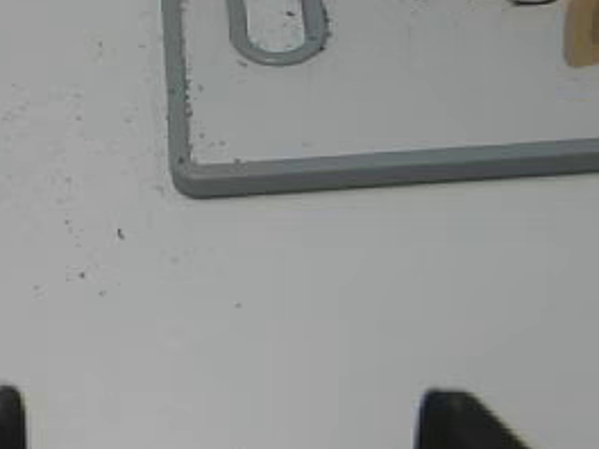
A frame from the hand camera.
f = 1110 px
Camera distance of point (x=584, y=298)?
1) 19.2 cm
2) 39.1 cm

2) 39.1 cm

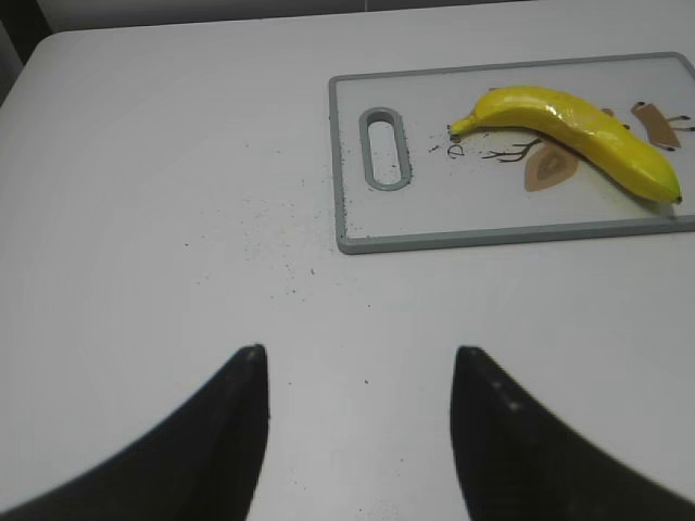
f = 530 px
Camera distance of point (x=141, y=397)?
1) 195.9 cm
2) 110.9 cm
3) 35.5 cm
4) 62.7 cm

3) 35.5 cm

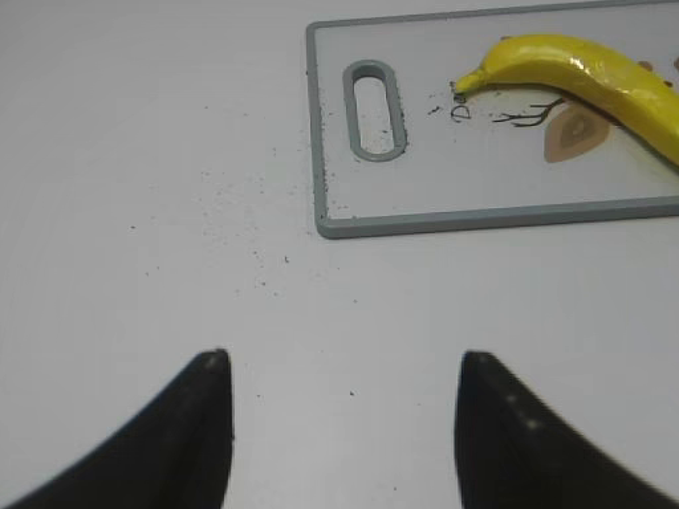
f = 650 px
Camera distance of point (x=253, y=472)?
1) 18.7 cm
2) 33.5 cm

2) 33.5 cm

